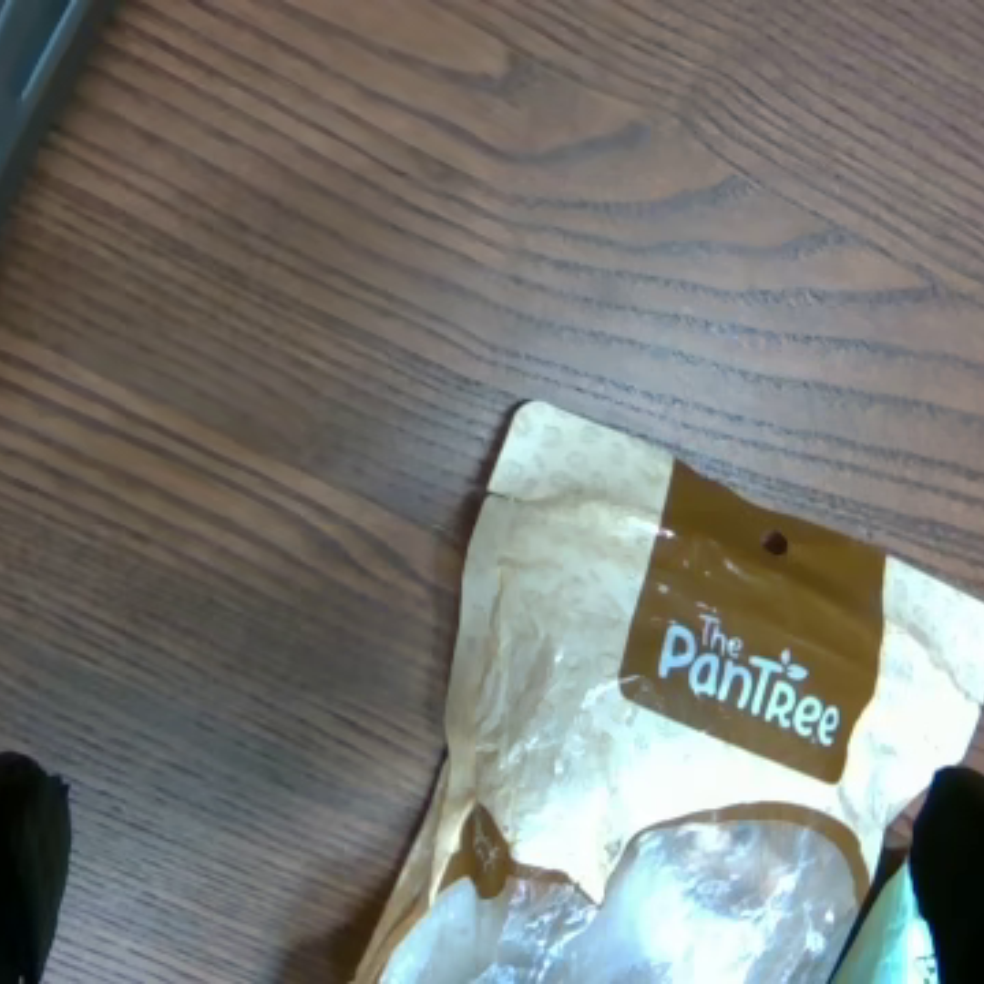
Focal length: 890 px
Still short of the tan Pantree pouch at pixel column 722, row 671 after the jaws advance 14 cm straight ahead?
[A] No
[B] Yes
[A] No
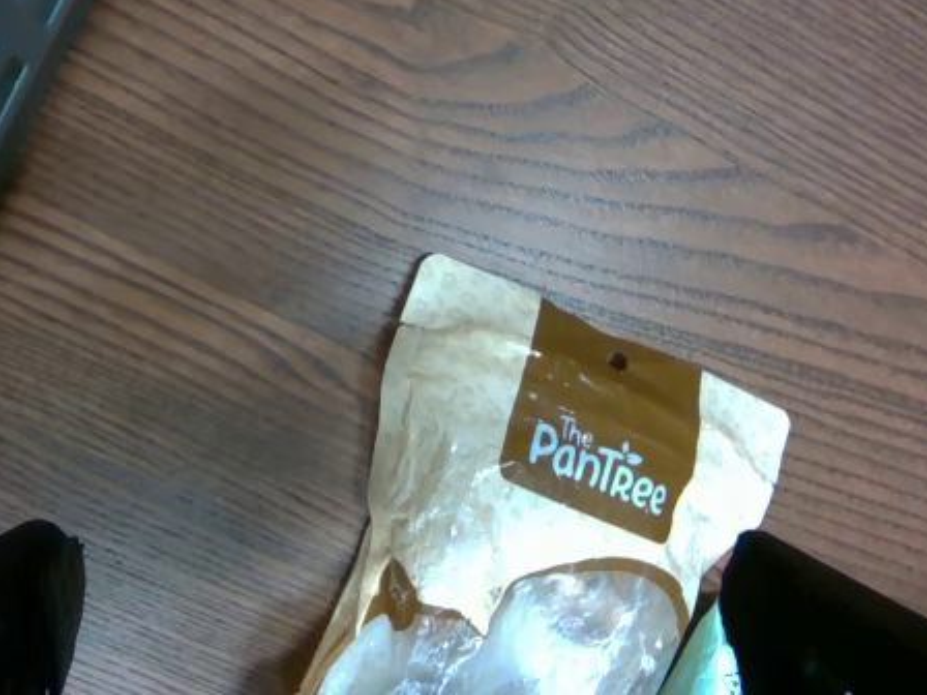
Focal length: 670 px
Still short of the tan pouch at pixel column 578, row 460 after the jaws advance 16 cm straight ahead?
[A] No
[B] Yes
[A] No
